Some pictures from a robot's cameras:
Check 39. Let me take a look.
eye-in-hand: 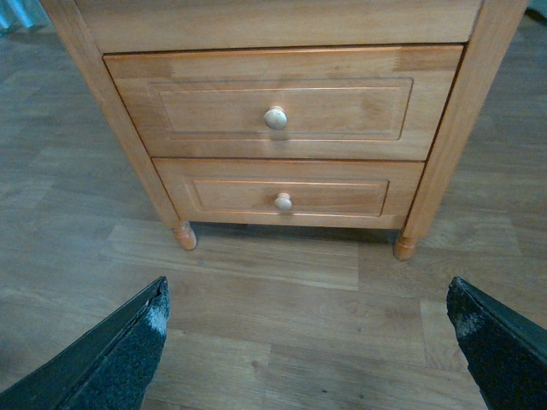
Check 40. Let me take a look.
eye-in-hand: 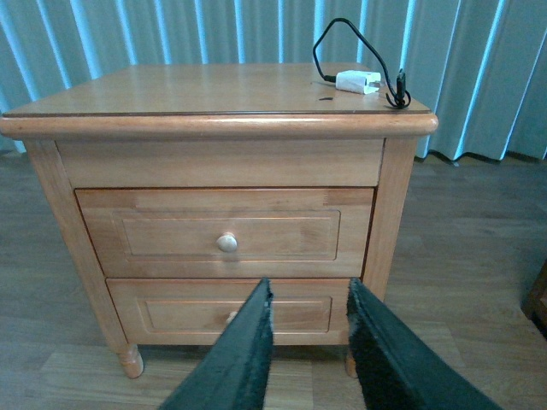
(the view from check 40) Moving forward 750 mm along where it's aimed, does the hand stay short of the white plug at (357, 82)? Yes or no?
no
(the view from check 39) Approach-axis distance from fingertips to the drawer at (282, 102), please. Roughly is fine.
319 mm
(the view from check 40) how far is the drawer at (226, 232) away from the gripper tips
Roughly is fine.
353 mm
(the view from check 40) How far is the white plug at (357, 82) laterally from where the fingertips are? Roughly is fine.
right: 98 mm
